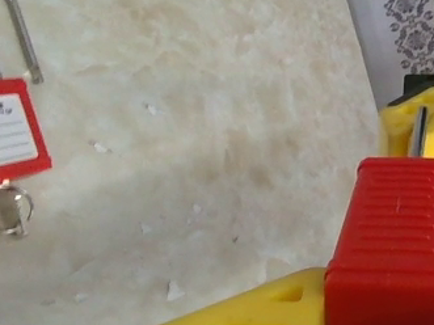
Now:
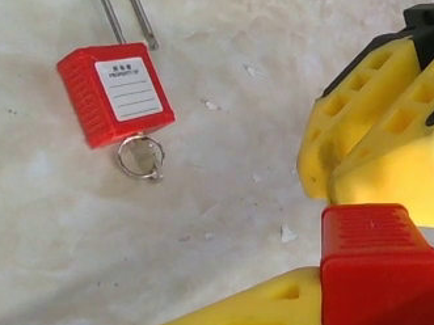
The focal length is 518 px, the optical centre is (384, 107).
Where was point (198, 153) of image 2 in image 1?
[78, 202]
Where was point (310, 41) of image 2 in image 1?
[221, 79]
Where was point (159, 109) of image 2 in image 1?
[33, 154]
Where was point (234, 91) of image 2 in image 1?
[129, 131]
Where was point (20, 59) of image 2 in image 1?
out of view
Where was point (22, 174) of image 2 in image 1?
out of view
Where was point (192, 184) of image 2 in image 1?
[66, 237]
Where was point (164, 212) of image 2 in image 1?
[27, 272]
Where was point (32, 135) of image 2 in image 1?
out of view
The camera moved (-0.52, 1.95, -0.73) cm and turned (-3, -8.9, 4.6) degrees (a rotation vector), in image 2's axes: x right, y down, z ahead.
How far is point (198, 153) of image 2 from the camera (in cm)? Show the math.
In image 1: (78, 202)
Lens distortion: small
Corrected for the turn = (78, 202) rotated by (3, 8.9, -4.6) degrees = (187, 188)
Disparity in y = 188 - 153 = 35 px
Pixels from centre = 188 - 107 = 81 px
Depth = (focal length · move down - pixels from centre · move ahead) / disparity = (518 · 1.95 - 81 · (-0.73)) / 35 = (1010.1 - (-59.13)) / 35 = 1069.23 / 35 = 30.5 cm
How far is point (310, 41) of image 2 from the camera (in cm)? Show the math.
In image 1: (221, 79)
Lens distortion: small
Corrected for the turn = (221, 79) rotated by (3, 8.9, -4.6) degrees = (303, 63)
Disparity in y = 63 - 41 = 22 px
Pixels from centre = 63 - 107 = -44 px
Depth = (focal length · move down - pixels from centre · move ahead) / disparity = (518 · 1.95 - (-44) · (-0.73)) / 22 = (1010.1 - 32.12) / 22 = 977.98 / 22 = 44.5 cm
